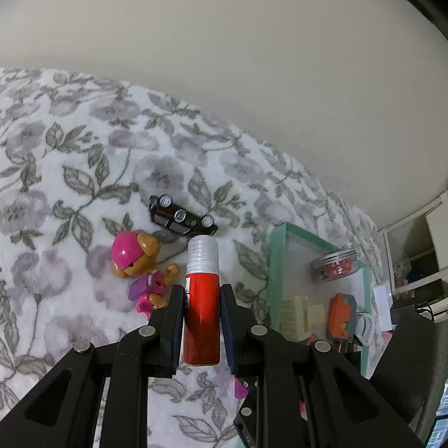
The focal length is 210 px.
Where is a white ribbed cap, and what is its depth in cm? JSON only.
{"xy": [203, 258], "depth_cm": 12.0}
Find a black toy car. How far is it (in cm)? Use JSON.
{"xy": [166, 213], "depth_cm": 19.4}
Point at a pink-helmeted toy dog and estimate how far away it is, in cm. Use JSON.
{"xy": [134, 251], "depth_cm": 16.4}
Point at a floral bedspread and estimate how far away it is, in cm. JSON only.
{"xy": [42, 164], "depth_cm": 18.8}
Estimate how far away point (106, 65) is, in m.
0.270
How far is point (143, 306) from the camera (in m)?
0.156
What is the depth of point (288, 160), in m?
0.359
